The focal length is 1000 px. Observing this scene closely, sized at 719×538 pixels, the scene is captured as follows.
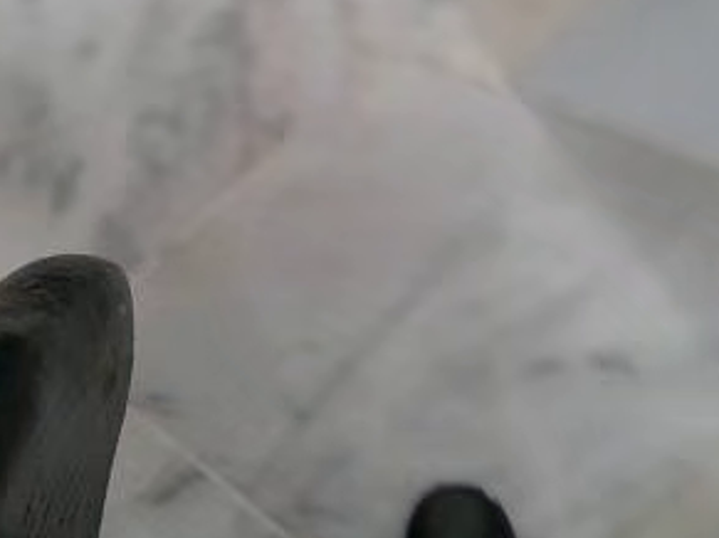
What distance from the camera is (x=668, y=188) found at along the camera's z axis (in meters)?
0.668

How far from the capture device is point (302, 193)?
69.2 cm

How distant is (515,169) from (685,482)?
0.225 m

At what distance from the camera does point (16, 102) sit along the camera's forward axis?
0.726 meters

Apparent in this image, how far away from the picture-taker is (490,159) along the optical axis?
68.0cm

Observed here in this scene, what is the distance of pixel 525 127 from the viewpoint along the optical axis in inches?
26.72

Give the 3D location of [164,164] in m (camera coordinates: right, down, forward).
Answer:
(-0.139, -0.075, 0.705)

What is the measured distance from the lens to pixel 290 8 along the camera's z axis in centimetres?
69.8

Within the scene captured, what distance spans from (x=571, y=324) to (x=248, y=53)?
0.288 m

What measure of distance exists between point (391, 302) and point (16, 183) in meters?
0.290

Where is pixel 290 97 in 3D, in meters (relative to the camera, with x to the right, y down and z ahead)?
(-0.049, -0.120, 0.696)

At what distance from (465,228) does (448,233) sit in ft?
0.039

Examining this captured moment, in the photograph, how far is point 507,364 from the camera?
2.205 ft

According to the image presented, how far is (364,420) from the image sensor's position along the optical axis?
67.5cm

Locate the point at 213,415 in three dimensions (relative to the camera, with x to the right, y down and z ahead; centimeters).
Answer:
(-10.0, 9.9, 68.5)

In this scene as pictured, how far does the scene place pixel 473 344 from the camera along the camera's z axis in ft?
2.207

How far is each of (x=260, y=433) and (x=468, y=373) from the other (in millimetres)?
144

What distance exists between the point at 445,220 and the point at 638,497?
0.213m
